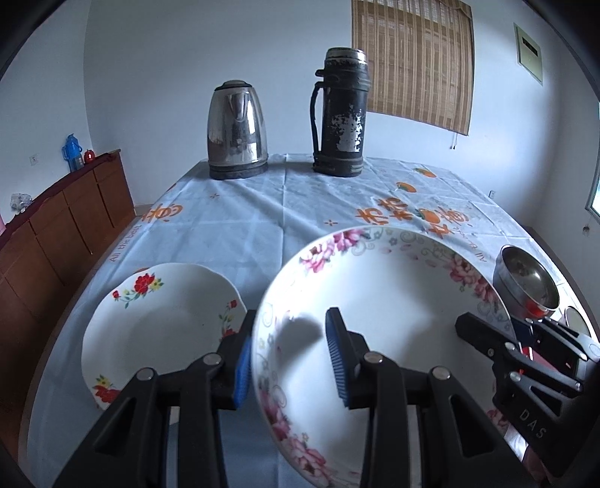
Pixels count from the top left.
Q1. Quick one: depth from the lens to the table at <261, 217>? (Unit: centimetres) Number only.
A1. 37.1

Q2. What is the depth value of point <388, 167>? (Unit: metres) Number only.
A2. 0.635

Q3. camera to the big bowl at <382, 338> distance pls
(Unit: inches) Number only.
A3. 5.2

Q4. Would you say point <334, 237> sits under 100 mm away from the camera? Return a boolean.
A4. False

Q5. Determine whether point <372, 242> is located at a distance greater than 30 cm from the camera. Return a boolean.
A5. False

